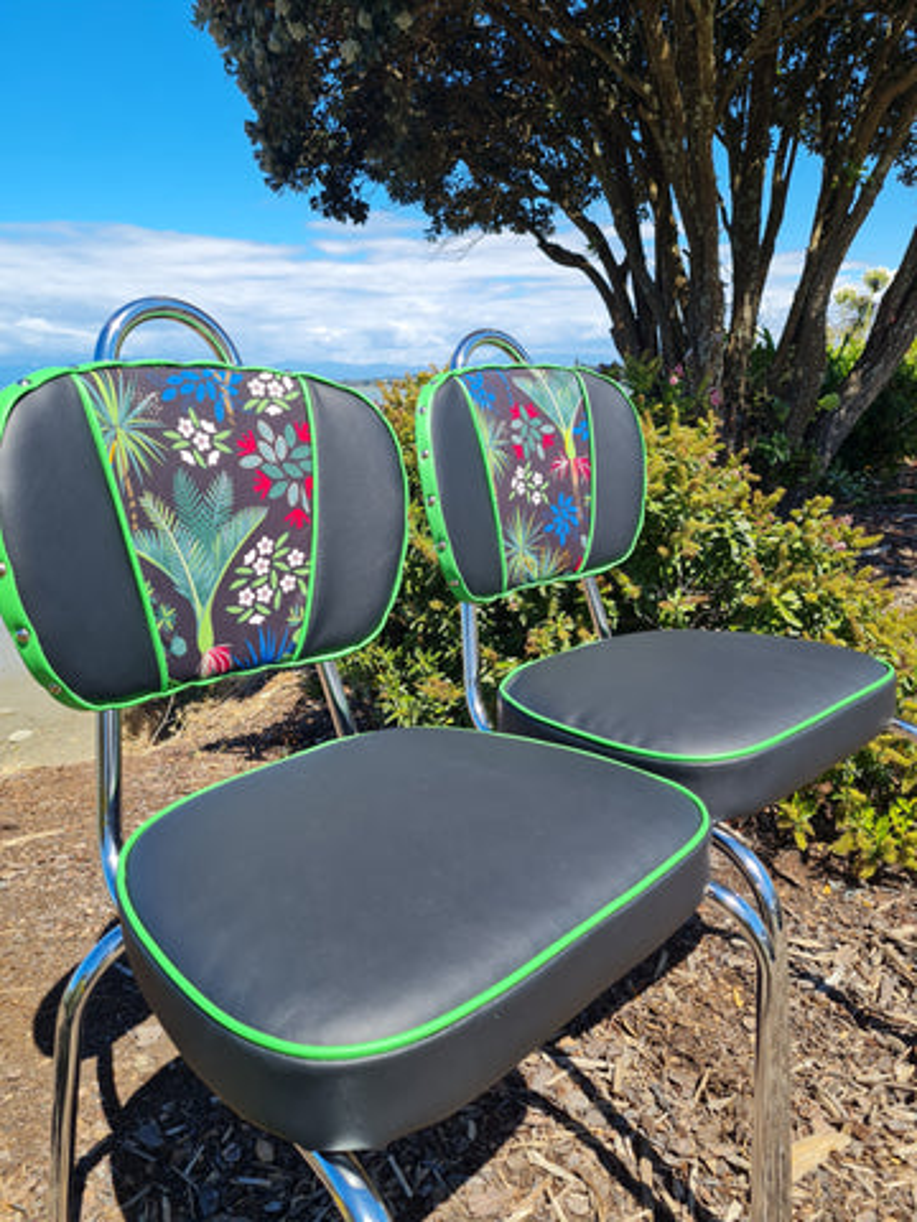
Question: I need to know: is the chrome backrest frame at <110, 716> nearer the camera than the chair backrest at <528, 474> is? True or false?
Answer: True.

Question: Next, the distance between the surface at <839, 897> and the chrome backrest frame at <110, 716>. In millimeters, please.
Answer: 933 millimeters.

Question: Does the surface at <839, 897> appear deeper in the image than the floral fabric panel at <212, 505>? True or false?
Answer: True.

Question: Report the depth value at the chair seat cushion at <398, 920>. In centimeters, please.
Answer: 59.4 centimeters.

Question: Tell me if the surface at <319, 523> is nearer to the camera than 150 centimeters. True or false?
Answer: True.

